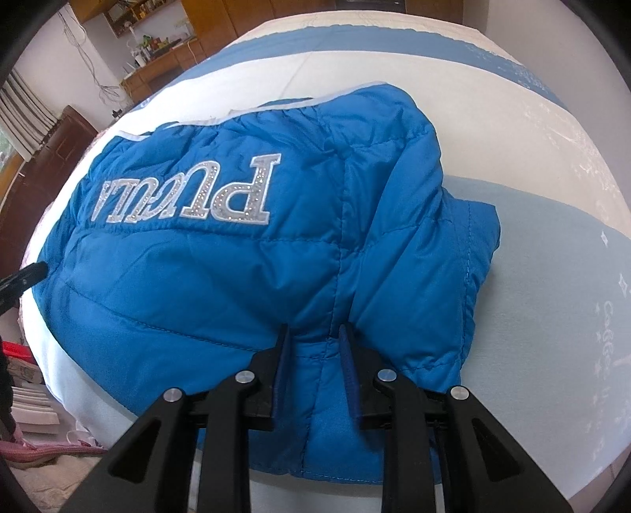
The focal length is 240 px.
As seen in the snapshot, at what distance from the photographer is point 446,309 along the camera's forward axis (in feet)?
0.307

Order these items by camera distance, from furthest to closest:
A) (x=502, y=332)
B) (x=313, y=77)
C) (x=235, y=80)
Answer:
(x=235, y=80)
(x=313, y=77)
(x=502, y=332)

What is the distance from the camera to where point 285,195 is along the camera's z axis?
0.440 feet

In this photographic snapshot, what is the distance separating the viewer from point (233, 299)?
0.395ft

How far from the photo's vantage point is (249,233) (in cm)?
13.0

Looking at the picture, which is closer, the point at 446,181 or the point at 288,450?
the point at 288,450

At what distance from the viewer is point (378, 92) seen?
0.141 m

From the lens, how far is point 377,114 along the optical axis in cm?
13.5

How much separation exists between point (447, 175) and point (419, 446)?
0.200 metres

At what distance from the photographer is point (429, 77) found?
0.252 metres

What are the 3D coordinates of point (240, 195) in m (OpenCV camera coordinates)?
(-0.045, -0.043, 0.138)

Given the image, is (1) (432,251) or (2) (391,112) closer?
(1) (432,251)

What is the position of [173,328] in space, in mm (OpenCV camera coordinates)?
(-80, 35, 118)

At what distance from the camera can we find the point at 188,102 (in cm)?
33.6

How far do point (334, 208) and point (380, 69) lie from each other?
0.317 m

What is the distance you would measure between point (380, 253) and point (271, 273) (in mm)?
55

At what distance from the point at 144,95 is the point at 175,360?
10.227ft

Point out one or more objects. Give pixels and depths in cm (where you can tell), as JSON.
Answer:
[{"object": "jacket", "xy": [196, 284], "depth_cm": 12.1}, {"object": "white wall", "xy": [571, 35]}]
